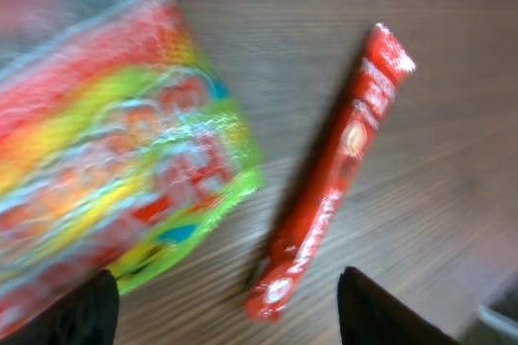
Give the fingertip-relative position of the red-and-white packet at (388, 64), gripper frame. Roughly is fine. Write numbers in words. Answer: Three inches right / two inches up / four inches forward
